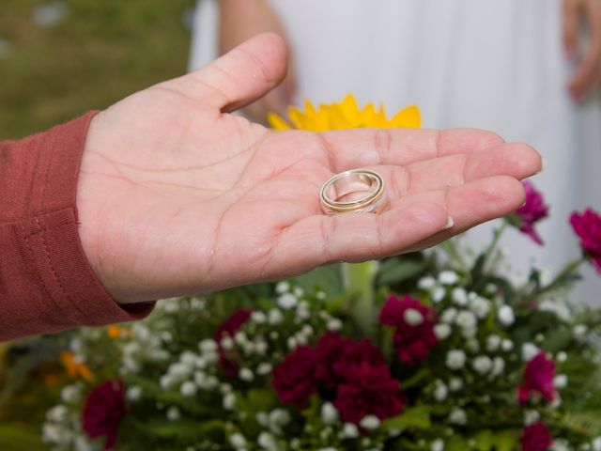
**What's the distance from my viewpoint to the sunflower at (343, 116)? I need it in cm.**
52.2cm

